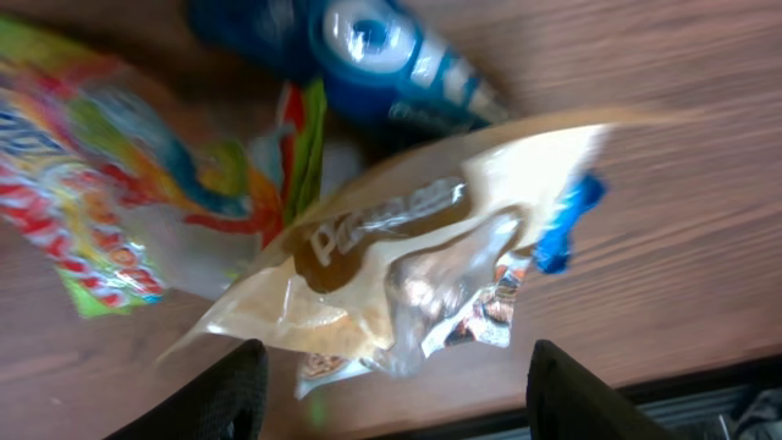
Input: Robot self-check: advance 7 inches in gripper direction; still short of the blue Oreo pack at (406, 87)? Format: JSON
Output: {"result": false}
Input: To aim at the blue Oreo pack at (406, 87), where should the TCP go, across and up or down (inches)? Round it. Format: JSON Count right and down as positive.
Output: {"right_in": 0, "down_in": -2}
